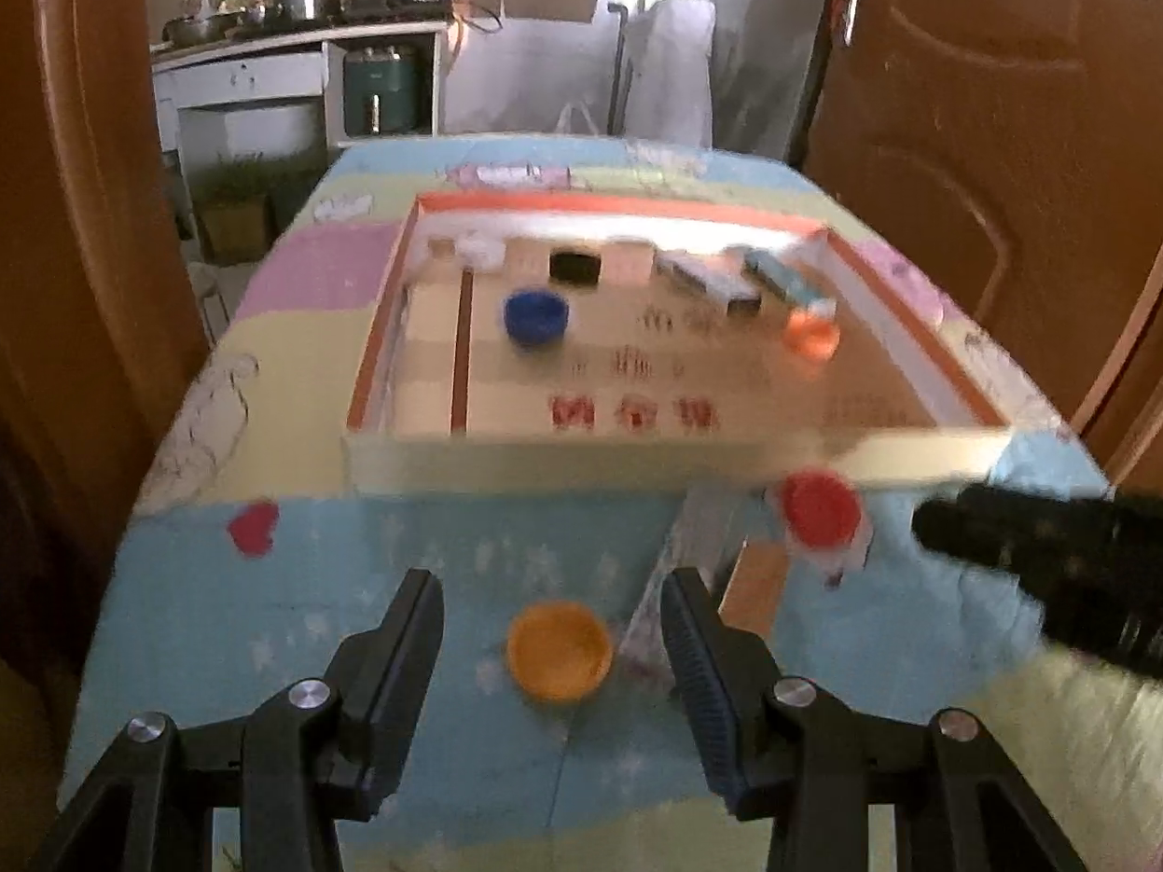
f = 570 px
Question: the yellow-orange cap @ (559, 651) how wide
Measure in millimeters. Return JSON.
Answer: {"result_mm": 32}

